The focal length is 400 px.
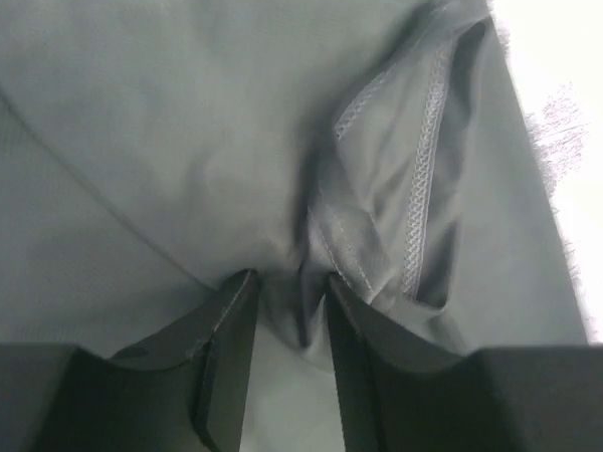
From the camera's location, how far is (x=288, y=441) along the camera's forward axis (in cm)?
17.4

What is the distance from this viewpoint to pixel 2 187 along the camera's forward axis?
0.111 meters

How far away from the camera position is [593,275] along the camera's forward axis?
0.255m

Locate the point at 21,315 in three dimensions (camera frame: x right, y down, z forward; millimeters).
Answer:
(-89, 28, 121)

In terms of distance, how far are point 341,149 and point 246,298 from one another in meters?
0.060

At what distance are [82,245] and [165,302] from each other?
0.109 ft

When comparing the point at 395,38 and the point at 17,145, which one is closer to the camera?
the point at 17,145

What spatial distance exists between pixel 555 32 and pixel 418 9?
3.33 inches

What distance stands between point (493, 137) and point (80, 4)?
168 mm

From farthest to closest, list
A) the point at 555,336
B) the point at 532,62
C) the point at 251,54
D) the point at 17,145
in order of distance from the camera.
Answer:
the point at 555,336 > the point at 532,62 > the point at 251,54 > the point at 17,145

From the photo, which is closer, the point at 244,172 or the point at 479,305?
the point at 244,172

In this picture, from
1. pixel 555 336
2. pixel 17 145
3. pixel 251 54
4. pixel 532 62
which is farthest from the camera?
pixel 555 336

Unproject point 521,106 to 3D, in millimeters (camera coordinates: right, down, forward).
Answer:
(104, -57, 189)

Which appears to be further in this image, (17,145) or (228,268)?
(228,268)

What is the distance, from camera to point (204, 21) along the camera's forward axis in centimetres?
12.2

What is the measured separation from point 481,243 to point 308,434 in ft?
0.393

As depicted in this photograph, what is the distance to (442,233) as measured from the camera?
0.551ft

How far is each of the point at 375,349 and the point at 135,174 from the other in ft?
0.293

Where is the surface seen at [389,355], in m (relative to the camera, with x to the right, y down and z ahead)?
(0.016, 0.024, 0.072)

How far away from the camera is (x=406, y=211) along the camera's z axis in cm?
15.6

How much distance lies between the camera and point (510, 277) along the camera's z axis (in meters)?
0.203

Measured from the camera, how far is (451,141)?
0.531 feet

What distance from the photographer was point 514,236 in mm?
201
